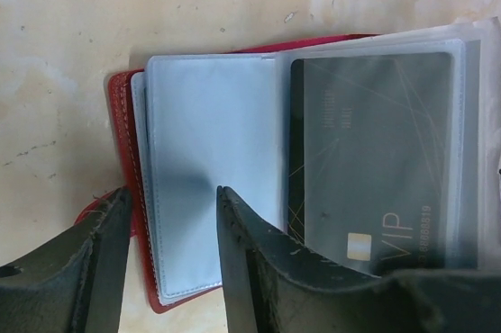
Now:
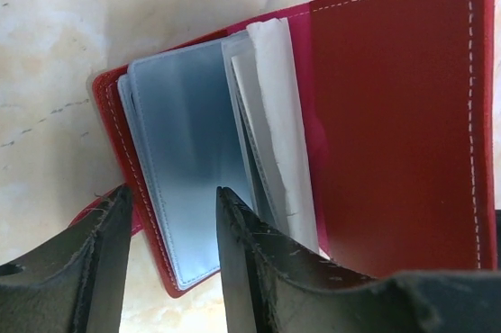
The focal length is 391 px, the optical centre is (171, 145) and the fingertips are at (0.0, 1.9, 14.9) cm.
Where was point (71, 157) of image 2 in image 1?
[38, 200]
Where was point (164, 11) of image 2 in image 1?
[131, 52]
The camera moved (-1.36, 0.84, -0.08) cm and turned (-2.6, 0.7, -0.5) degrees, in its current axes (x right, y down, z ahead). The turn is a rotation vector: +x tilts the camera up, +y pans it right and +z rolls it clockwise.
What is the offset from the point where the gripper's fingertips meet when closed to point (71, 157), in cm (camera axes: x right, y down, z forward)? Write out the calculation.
Same point in image 1: (38, 200)
Lens distortion: small
Without the rotation = (38, 200) rotated by (2.6, -0.7, 0.5) degrees = (33, 181)
Parallax in x = 33 - 71 = -38 px
Pixels from centre = 33 - 171 = -138 px
Depth = (focal length × move right - pixels from centre × move ahead) / parallax = (391 × (-1.36) - (-138) × (-0.08)) / (-38) = (-531.76 - 11.04) / (-38) = -542.8 / (-38) = 14.3 cm
Right of the camera = (x - centre x) × depth / focal length = (71 - 171) × 14.3 / 391 = -3.7 cm
Down from the camera = (y - centre y) × depth / focal length = (157 - 145) × 14.3 / 391 = 0.4 cm
Offset = (right, down, depth) - fingertips = (-3.7, 0.4, 14.3) - (0.0, 1.9, 14.9) = (-3.7, -1.5, -0.6) cm
Between the fingers? maybe
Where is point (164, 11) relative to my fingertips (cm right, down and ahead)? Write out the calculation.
Same point in image 1: (131, 52)
Lens distortion: small
Without the rotation = (131, 52) rotated by (2.6, -0.7, 0.5) degrees = (127, 33)
Parallax in x = 127 - 164 = -37 px
Pixels from centre = 127 - 171 = -44 px
Depth = (focal length × move right - pixels from centre × move ahead) / parallax = (391 × (-1.36) - (-44) × (-0.08)) / (-37) = (-531.76 - 3.52) / (-37) = -535.28 / (-37) = 14.5 cm
Right of the camera = (x - centre x) × depth / focal length = (164 - 171) × 14.5 / 391 = -0.3 cm
Down from the camera = (y - centre y) × depth / focal length = (11 - 145) × 14.5 / 391 = -5.0 cm
Offset = (right, down, depth) - fingertips = (-0.3, -5.0, 14.5) - (0.0, 1.9, 14.9) = (-0.3, -6.9, -0.4) cm
Between the fingers? no
